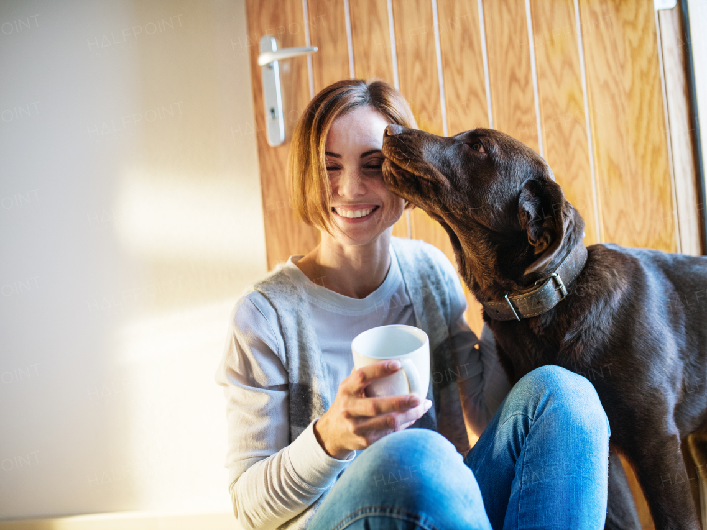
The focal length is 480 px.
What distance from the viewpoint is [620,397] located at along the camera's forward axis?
0.89m

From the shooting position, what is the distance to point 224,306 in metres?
1.65

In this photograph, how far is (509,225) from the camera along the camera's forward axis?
3.12 ft

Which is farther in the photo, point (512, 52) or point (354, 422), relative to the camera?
point (512, 52)

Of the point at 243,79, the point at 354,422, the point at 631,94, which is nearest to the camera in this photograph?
the point at 354,422

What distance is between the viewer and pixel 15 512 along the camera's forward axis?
1807 millimetres

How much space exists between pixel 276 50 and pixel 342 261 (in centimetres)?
77

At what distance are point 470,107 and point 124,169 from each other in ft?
3.93

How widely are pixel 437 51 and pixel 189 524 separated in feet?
5.77

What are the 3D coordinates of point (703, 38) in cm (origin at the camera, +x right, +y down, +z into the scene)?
(100, -65, 133)

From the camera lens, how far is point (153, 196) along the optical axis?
1682mm

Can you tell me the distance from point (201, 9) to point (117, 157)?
22.9 inches

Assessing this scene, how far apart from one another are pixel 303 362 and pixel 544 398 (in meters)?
0.46

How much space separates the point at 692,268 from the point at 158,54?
1.71 meters

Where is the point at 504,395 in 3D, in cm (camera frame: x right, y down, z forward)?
(35, 30, 110)

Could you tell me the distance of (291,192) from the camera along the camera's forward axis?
1079mm

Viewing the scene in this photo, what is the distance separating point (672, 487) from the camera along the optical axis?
88 cm

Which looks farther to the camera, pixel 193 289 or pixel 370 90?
pixel 193 289

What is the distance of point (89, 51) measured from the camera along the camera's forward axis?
170 cm

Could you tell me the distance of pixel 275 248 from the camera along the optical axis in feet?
5.01

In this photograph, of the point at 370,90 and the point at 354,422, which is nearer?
the point at 354,422

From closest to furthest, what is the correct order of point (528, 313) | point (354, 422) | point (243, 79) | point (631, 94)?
1. point (354, 422)
2. point (528, 313)
3. point (631, 94)
4. point (243, 79)

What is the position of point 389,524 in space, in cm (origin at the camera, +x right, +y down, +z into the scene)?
(4, 31, 57)
